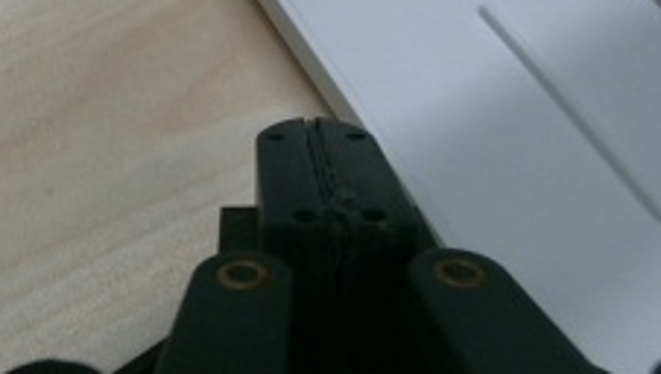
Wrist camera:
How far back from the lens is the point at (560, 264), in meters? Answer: 0.120 m.
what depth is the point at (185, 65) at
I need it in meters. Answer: 0.136 m.
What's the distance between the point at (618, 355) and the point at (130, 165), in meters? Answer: 0.095 m.
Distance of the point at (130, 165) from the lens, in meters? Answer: 0.124 m.
